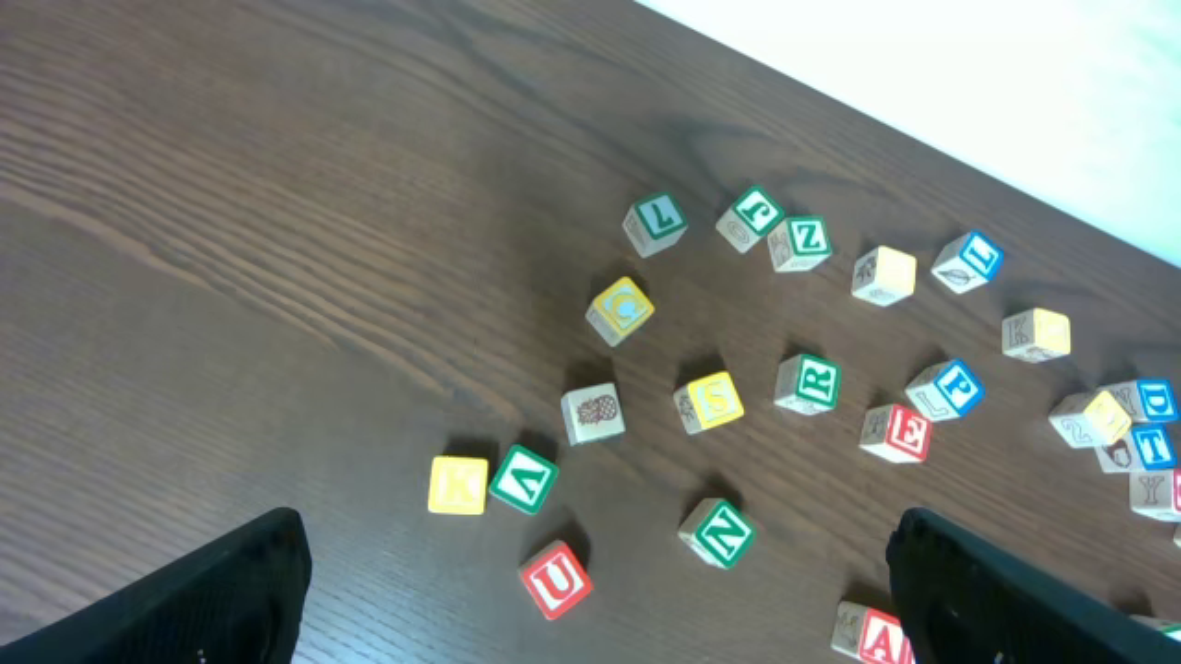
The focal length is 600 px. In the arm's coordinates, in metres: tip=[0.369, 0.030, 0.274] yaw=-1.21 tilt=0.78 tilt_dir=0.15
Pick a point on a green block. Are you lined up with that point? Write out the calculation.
Green block: at (526, 476)
Going straight down, the gripper lands at: (497, 525)
Gap right in the image ≈ 0.013 m
Gap up in the image ≈ 0.027 m
Image right, in the arm's axes = (cos(yaw), sin(yaw)) = (cos(-1.21), sin(-1.21)) = (0.353, -0.936)
Image up, in the arm's axes = (-sin(yaw), cos(yaw)) = (0.936, 0.353)
Move = gap right · image right + gap up · image up = 0.013 · (0.353, -0.936) + 0.027 · (0.936, 0.353) = (0.030, -0.003) m
New position = tip + move = (0.369, 0.030) + (0.030, -0.003) = (0.399, 0.027) m
Length of the move = √(0.030² + (-0.003)²) = 0.030 m
Lined up (within 0.02 m)? 0.030 ≥ 0.02, so no
